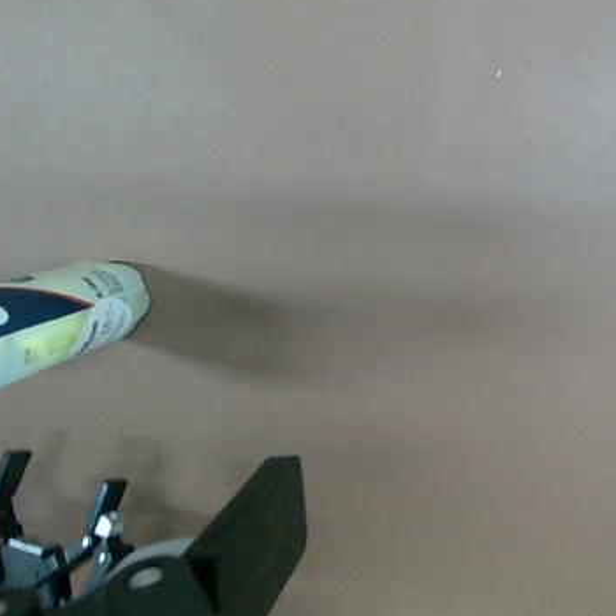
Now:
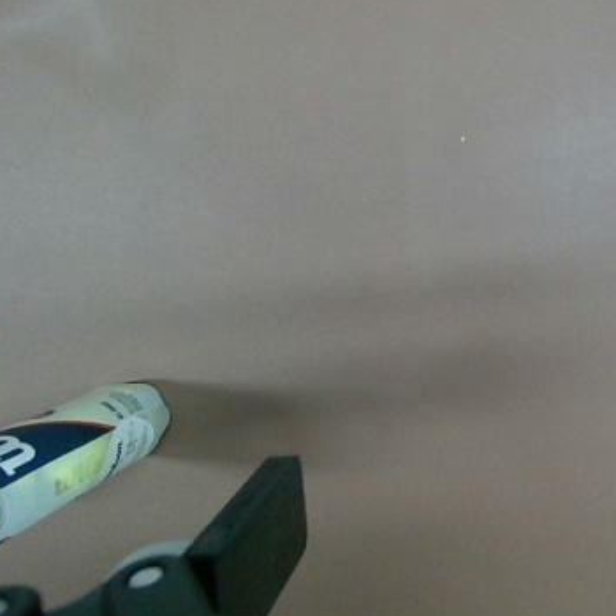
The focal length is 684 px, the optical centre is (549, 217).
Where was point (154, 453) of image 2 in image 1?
[128, 337]
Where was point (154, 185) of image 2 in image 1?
[168, 62]
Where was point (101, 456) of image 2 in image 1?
[75, 332]
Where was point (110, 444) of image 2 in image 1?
[85, 321]
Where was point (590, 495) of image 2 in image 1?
[562, 455]
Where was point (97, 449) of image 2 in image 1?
[72, 325]
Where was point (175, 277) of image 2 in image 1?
[176, 162]
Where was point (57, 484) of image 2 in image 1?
[26, 353]
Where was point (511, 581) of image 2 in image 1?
[467, 525]
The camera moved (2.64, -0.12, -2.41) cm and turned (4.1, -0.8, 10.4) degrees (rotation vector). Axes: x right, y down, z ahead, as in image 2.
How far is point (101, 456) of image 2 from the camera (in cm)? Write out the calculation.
Match in image 1: (75, 332)
Lens distortion: too large to triangulate
Depth ~ 54.0 cm
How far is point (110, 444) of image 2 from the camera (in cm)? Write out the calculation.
Match in image 1: (85, 321)
Lens distortion: too large to triangulate
Depth ~ 55.0 cm
